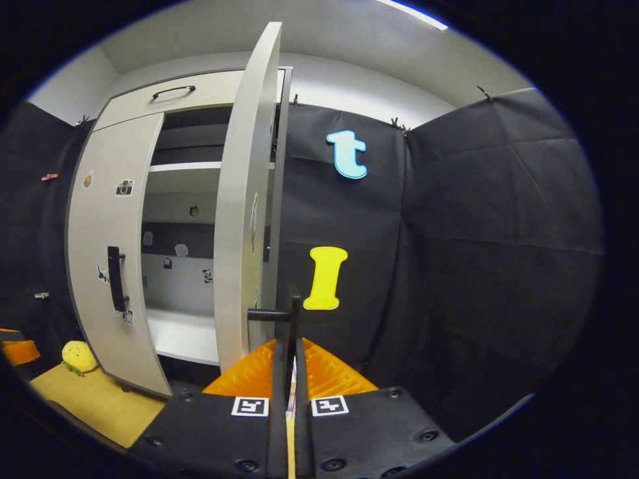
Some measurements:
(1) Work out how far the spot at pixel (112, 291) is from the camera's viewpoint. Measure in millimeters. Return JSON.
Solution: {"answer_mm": 233}
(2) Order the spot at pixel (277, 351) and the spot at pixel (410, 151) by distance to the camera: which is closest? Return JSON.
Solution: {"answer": "spot at pixel (277, 351)"}
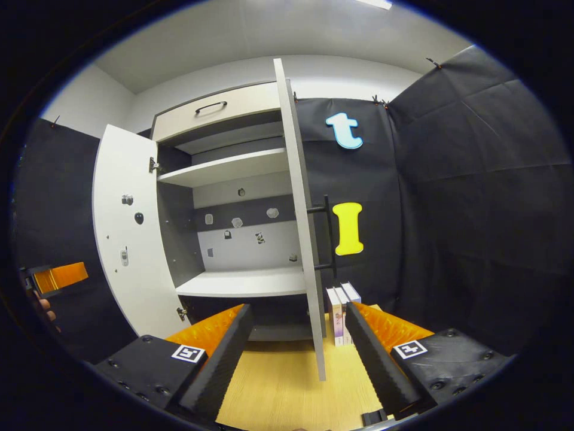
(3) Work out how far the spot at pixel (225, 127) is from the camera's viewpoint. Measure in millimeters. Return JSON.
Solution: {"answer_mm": 578}
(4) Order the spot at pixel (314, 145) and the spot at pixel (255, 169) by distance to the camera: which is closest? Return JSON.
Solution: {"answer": "spot at pixel (255, 169)"}
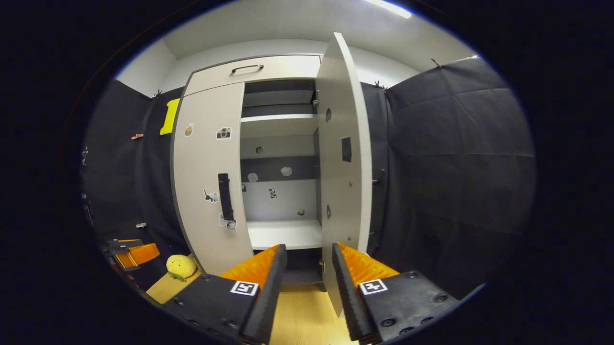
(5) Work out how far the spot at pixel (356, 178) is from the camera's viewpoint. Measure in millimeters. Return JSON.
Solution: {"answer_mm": 192}
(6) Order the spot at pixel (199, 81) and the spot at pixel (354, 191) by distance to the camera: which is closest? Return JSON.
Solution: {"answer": "spot at pixel (354, 191)"}
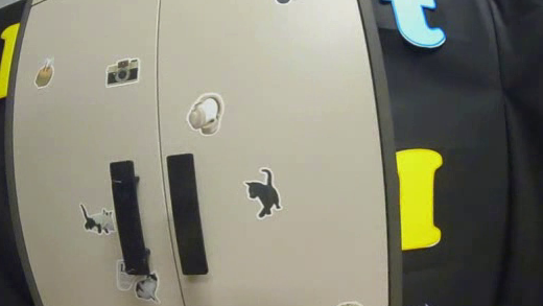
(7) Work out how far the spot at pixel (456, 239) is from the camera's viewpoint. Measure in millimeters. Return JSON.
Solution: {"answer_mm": 841}
